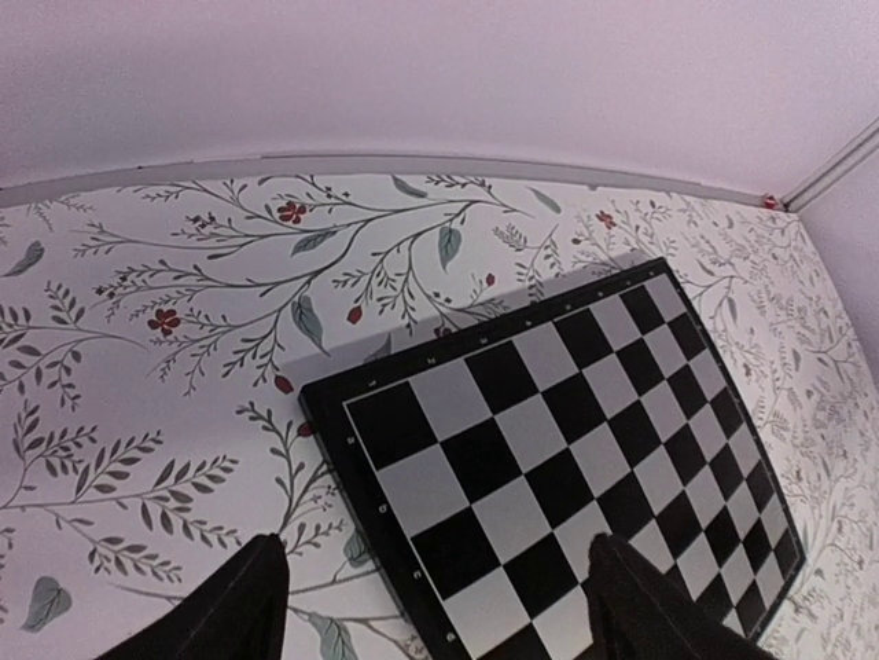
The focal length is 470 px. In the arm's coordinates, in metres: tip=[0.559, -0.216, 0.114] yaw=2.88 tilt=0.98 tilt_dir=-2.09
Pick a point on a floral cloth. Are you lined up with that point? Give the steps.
Floral cloth: pixel (172, 312)
Spot straight below the gripper: (347, 554)
Error right in the picture ≈ -0.094 m
Error up in the picture ≈ 0.100 m
Picture right, in the arm's axes = (cos(yaw), sin(yaw)) = (cos(2.88), sin(2.88)) = (-0.966, 0.259)
Picture up, in the arm's axes = (-sin(yaw), cos(yaw)) = (-0.259, -0.966)
Move = error right * picture right + error up * picture up = -0.094 * (-0.966, 0.259) + 0.100 * (-0.259, -0.966) = (0.065, -0.121) m
Target = tip + move = (0.559, -0.216) + (0.065, -0.121) = (0.624, -0.337) m
Distance to move = sqrt(0.065^2 + (-0.121)^2) = 0.137 m
Lined up (within 0.02 m)? 0.137 >= 0.02, so no
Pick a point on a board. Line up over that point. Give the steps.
Board: pixel (578, 415)
Spot straight below the gripper: (347, 554)
Error right in the picture ≈ 0.115 m
Error up in the picture ≈ 0.070 m
Picture right, in the arm's axes = (cos(yaw), sin(yaw)) = (cos(2.88), sin(2.88)) = (-0.966, 0.259)
Picture up, in the arm's axes = (-sin(yaw), cos(yaw)) = (-0.259, -0.966)
Move = error right * picture right + error up * picture up = 0.115 * (-0.966, 0.259) + 0.070 * (-0.259, -0.966) = (-0.129, -0.038) m
Target = tip + move = (0.559, -0.216) + (-0.129, -0.038) = (0.430, -0.254) m
Distance to move = sqrt((-0.129)^2 + (-0.038)^2) = 0.134 m
Already lined up (within 0.02 m)? 0.134 >= 0.02, so no
